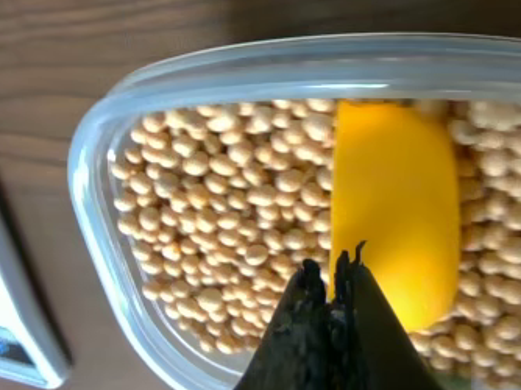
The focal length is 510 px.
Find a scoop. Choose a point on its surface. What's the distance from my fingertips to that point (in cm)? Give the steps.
Where the fingertips would meet: at (315, 312), depth ≈ 9.5 cm
Scoop: at (395, 202), depth ≈ 12.2 cm
Ahead = object depth - fingertip depth = 12.2 - 9.5 = 2.7 cm
Right of the fingertips ≈ 1.9 cm
Down from the fingertips ≈ -1.7 cm
Distance = √(ahead² + right² + down²) = √(2.7² + 1.9² + (-1.7)²) = 3.7 cm
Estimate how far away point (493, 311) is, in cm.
14.1
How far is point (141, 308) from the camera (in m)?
0.17
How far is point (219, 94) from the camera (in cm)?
12.2
